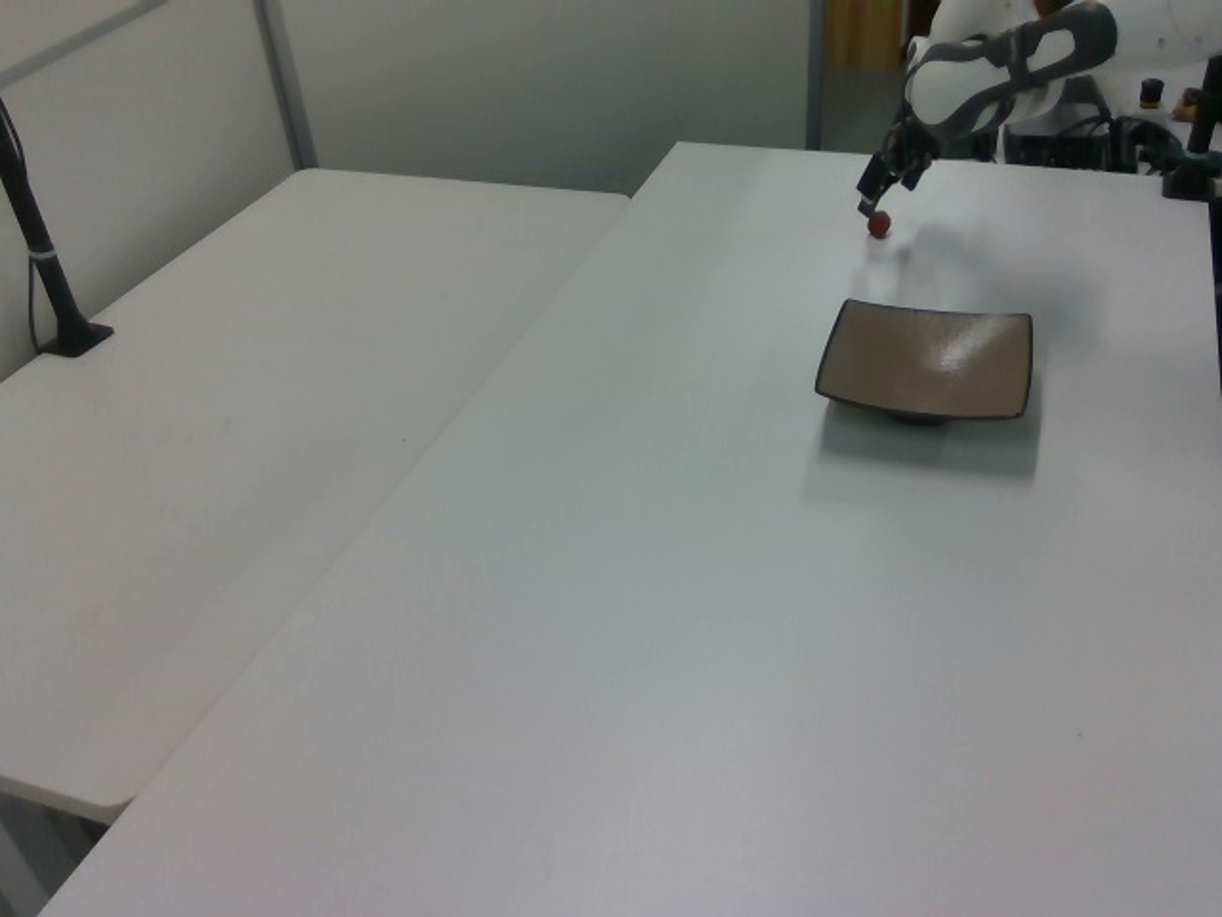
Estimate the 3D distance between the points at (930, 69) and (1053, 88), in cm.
14.7
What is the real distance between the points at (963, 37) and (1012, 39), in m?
0.16
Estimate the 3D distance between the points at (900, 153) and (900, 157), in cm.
0.6
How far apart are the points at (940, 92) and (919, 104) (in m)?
0.03
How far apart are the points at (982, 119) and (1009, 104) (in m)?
0.04
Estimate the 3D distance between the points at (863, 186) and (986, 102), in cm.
28.3
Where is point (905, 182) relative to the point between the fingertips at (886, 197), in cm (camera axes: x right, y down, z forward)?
3.1, -2.5, 1.9
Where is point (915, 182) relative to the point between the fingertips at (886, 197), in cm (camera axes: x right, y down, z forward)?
4.1, -2.2, 0.6
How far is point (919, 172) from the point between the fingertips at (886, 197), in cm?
5.4
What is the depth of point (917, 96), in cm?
129.0
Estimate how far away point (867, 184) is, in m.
1.51
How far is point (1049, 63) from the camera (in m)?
1.16
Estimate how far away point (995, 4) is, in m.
1.29
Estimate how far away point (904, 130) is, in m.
1.46
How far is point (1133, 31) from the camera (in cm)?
110.0
